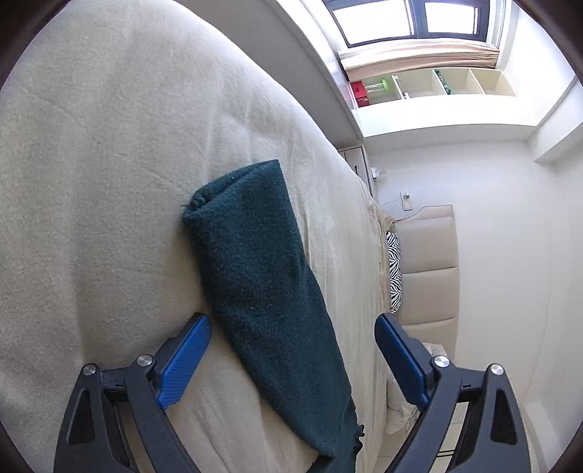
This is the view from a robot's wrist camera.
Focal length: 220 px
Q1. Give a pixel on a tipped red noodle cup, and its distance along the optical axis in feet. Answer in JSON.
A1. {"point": null, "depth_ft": null}

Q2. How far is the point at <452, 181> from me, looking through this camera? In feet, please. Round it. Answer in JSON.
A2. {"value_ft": 6}

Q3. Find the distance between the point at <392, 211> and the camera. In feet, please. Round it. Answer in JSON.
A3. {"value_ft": 7}

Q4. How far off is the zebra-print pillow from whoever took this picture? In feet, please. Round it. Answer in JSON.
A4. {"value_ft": 5}

